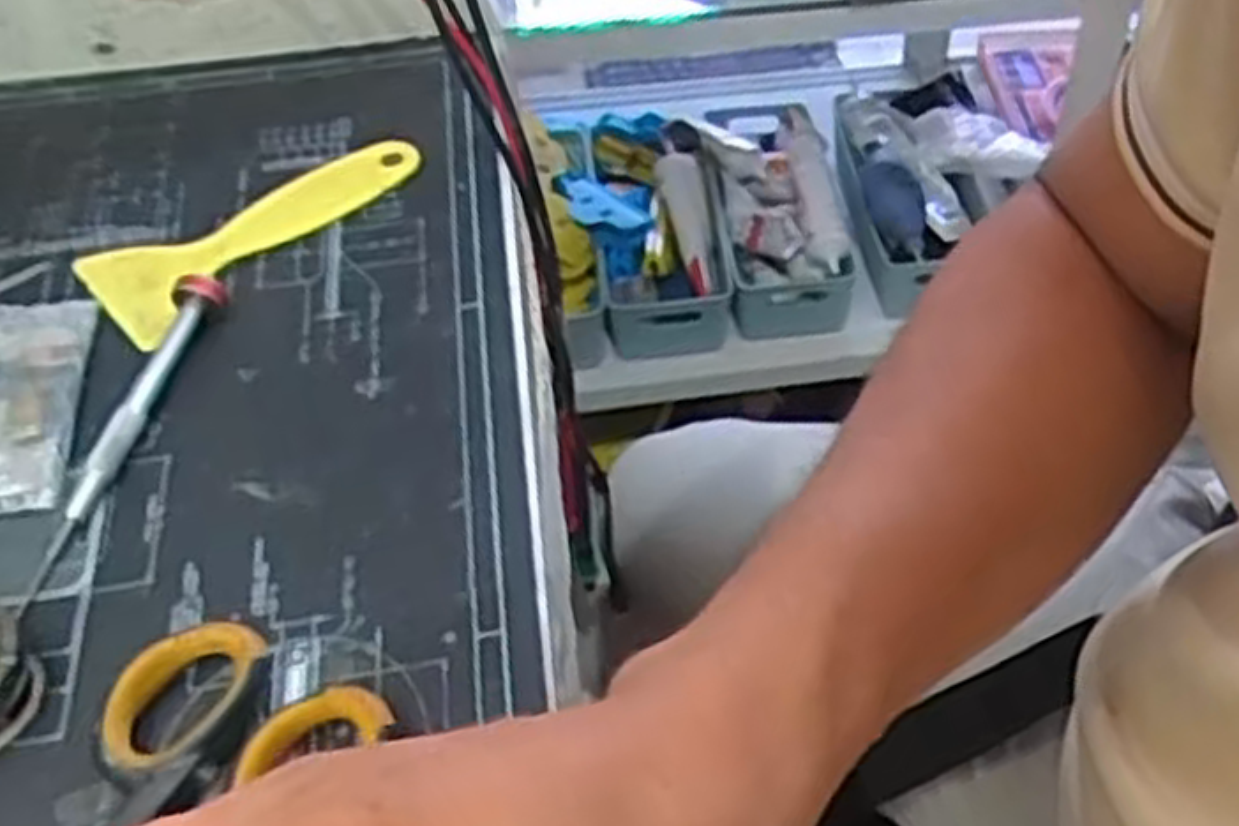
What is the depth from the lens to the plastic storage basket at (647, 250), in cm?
111.3
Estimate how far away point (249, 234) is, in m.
0.47
